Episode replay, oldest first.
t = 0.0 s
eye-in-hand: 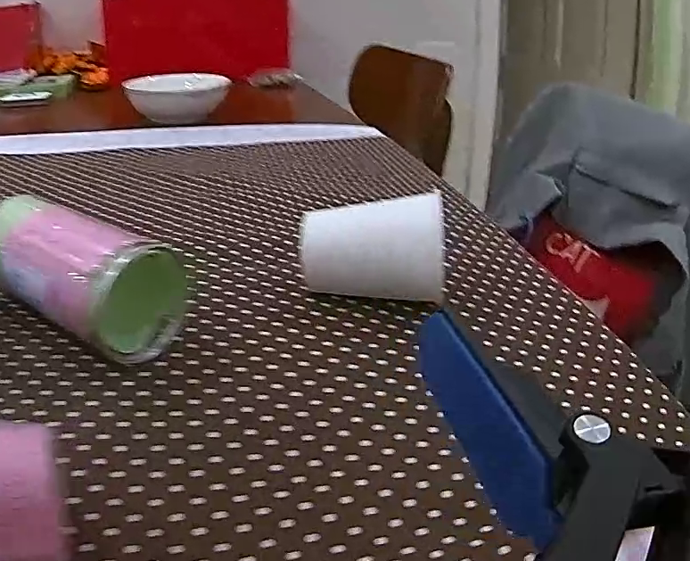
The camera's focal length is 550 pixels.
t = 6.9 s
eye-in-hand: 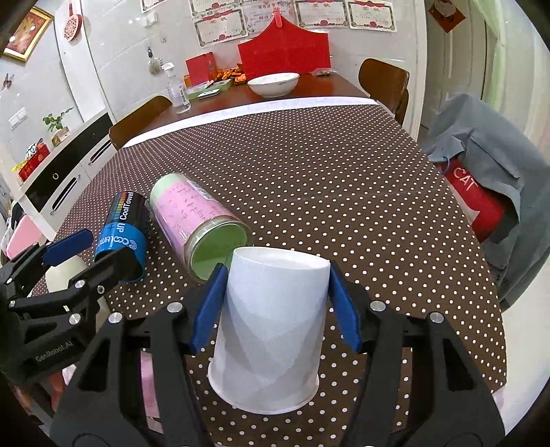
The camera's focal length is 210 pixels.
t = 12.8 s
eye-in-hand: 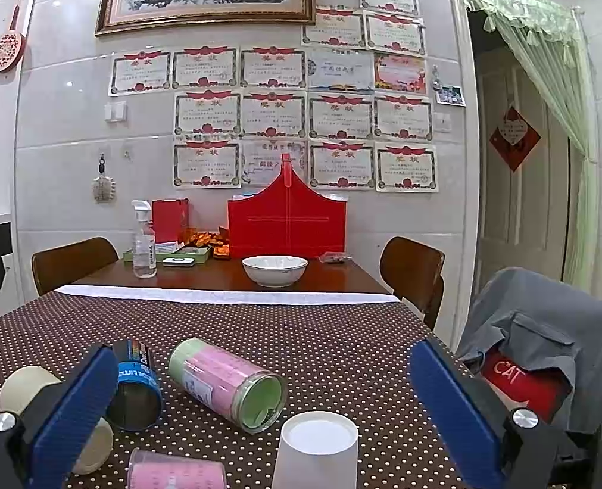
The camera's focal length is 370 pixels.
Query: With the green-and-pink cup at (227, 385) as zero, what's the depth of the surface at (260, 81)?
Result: approximately 1056 mm
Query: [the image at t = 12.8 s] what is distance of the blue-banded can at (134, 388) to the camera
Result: approximately 323 mm
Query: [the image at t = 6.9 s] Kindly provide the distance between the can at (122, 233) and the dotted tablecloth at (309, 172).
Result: approximately 254 mm
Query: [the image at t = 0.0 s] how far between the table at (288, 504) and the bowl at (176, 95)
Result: approximately 673 mm
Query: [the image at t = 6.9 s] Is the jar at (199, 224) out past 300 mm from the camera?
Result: no
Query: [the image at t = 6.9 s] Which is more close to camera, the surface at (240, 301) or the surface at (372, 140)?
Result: the surface at (240, 301)
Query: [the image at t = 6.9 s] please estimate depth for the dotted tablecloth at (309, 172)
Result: approximately 294 mm
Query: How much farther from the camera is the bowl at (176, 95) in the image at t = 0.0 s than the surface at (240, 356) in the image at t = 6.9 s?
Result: 655 mm
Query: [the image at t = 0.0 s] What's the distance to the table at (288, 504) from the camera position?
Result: approximately 219 mm
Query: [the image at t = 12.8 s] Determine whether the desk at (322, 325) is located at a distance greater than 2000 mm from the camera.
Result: no
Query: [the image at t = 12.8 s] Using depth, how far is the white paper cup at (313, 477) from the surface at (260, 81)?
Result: approximately 1456 mm
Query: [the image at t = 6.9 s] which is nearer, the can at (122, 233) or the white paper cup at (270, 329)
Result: the white paper cup
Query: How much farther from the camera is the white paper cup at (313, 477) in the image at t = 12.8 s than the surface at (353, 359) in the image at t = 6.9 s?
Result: 74 mm
